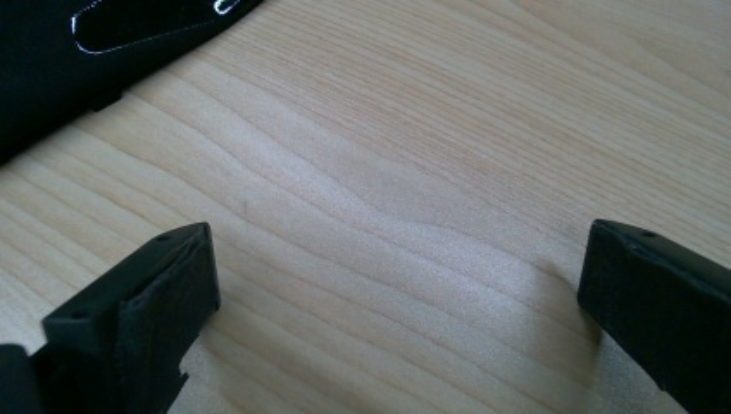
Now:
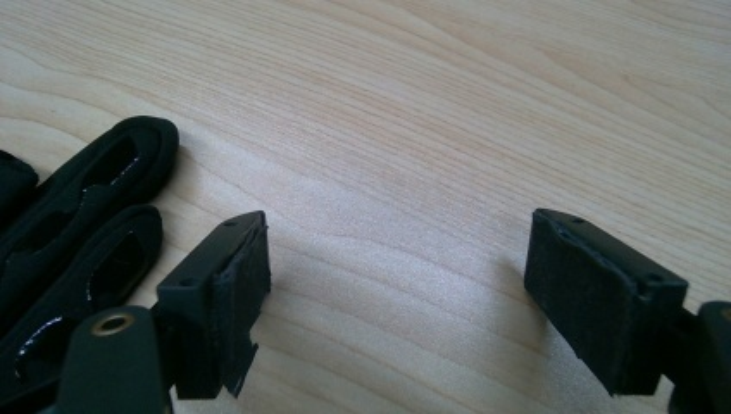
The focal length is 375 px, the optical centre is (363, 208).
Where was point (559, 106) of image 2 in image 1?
[653, 99]
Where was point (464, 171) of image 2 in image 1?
[550, 163]
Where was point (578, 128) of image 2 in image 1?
[674, 125]
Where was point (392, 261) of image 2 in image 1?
[474, 253]
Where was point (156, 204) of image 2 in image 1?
moved
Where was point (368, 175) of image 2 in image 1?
[447, 159]
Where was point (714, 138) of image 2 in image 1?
out of view
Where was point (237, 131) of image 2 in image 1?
[308, 104]
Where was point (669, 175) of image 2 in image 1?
out of view
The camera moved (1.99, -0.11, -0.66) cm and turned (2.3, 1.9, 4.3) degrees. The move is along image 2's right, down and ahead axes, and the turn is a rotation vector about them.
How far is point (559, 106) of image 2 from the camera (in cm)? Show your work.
Match in image 1: (653, 99)
Lens distortion: small
With the camera's turn undone = (653, 99) rotated by (-2.3, -1.9, -4.3) degrees = (622, 97)
Shift in x = 622 - 559 = 63 px
Pixels from centre = 622 - 363 = 259 px
Depth = (focal length × move right - pixels from centre × move ahead) / shift = (375 × 1.99 - 259 × (-0.66)) / 63 = (746.25 - (-170.94)) / 63 = 917.19 / 63 = 14.6 cm
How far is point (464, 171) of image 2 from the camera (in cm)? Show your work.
Match in image 1: (550, 163)
Lens distortion: small
With the camera's turn undone = (550, 163) rotated by (-2.3, -1.9, -4.3) degrees = (531, 166)
Shift in x = 531 - 464 = 67 px
Pixels from centre = 531 - 363 = 168 px
Depth = (focal length × move right - pixels from centre × move ahead) / shift = (375 × 1.99 - 168 × (-0.66)) / 67 = (746.25 - (-110.88)) / 67 = 857.13 / 67 = 12.8 cm
